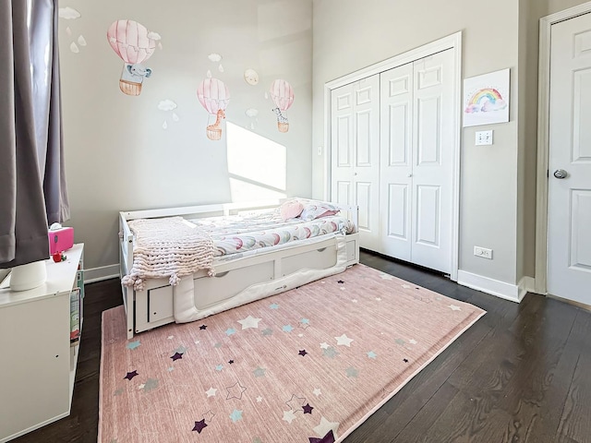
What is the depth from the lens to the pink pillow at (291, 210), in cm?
298.8
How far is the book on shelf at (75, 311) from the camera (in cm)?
142.0
